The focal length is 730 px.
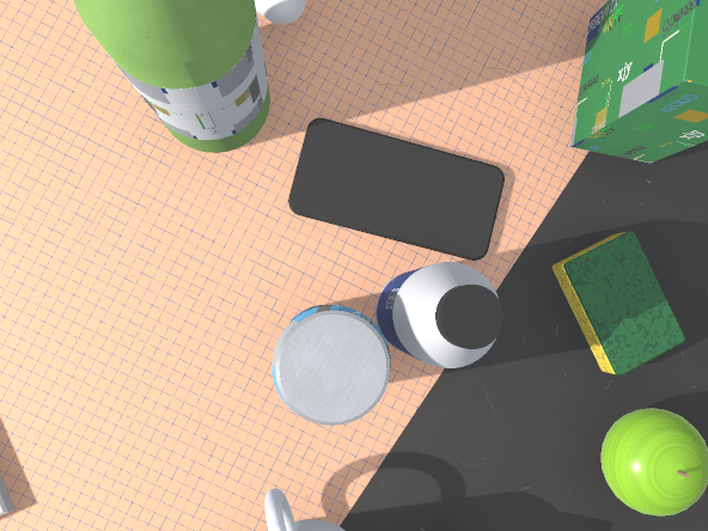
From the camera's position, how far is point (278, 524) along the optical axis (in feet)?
1.353

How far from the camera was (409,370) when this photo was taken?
506 mm

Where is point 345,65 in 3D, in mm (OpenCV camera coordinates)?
(-6, -141, 514)

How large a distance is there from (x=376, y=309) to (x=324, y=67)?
0.173 meters

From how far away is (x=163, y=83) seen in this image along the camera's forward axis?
346 mm

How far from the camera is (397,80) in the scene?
51.6cm

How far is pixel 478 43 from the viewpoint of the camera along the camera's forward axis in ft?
1.710

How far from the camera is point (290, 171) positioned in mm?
507

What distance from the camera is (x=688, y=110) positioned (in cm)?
40.2

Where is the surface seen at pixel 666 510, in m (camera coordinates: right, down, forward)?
(0.200, 0.157, 0.457)

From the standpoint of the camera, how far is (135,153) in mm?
501

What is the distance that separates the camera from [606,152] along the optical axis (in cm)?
51.6

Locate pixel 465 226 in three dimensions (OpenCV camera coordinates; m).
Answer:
(0.078, -0.027, 0.505)
